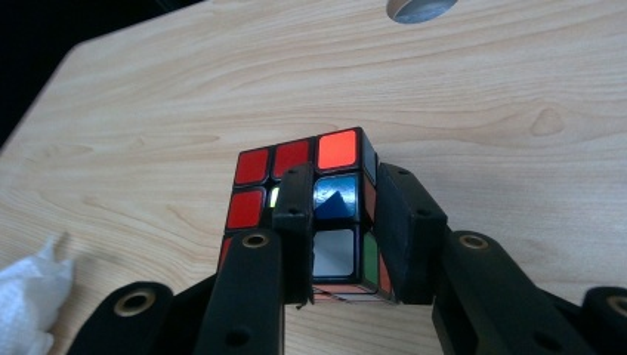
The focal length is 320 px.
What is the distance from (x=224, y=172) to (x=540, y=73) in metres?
0.192

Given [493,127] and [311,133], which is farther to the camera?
[311,133]

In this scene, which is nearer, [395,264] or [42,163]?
[395,264]

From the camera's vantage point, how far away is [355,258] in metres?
0.085

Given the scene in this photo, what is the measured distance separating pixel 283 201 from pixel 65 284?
24.6cm

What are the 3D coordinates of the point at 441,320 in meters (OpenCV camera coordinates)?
(0.028, 0.032, 0.070)

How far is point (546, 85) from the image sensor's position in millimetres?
151

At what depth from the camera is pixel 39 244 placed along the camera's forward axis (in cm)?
29.2

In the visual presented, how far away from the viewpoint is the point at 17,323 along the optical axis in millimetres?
199

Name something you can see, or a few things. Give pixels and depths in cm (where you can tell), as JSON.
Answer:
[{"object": "scrambled puzzle cube", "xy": [296, 159]}, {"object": "wipe", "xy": [25, 295], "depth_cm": 20.3}]

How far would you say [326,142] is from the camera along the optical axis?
114mm

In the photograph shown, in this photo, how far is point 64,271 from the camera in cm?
24.0

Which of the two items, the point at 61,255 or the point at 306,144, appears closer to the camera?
the point at 306,144

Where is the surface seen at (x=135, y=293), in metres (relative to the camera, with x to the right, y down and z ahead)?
(-0.033, 0.022, 0.060)

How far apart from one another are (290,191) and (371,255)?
2.9cm

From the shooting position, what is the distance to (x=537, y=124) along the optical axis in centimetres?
14.5

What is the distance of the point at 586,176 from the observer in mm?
128

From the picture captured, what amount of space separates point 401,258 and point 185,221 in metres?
0.177
